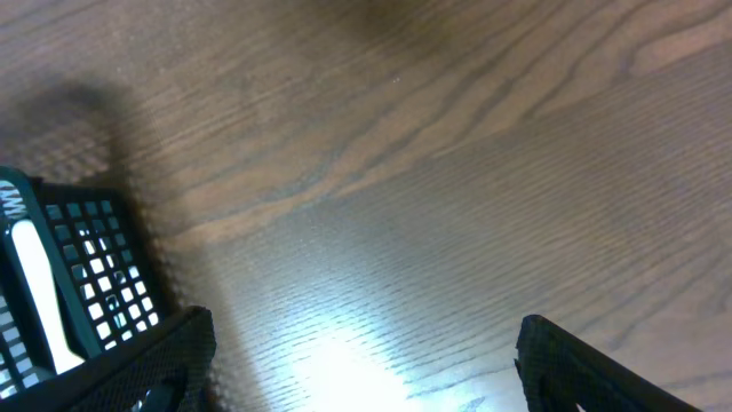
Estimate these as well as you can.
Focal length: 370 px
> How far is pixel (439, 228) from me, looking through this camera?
26.8 centimetres
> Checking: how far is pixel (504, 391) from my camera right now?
27.6 centimetres
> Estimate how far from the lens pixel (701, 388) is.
26.8 centimetres
